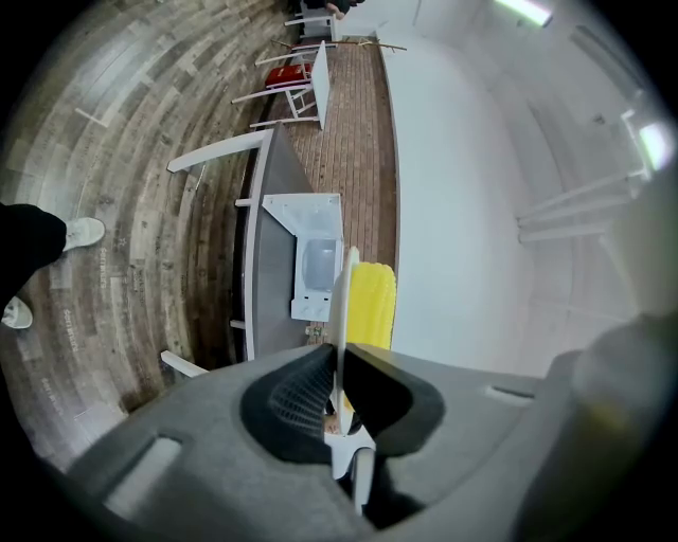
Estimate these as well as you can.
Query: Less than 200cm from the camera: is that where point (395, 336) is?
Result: Yes
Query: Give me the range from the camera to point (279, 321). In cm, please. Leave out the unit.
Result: 67.5
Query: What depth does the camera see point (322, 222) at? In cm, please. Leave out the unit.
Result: 60.9
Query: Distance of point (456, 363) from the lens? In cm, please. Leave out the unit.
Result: 113.8
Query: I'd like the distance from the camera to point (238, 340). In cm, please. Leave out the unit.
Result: 132.1
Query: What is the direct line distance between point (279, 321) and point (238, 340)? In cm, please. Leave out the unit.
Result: 105.3
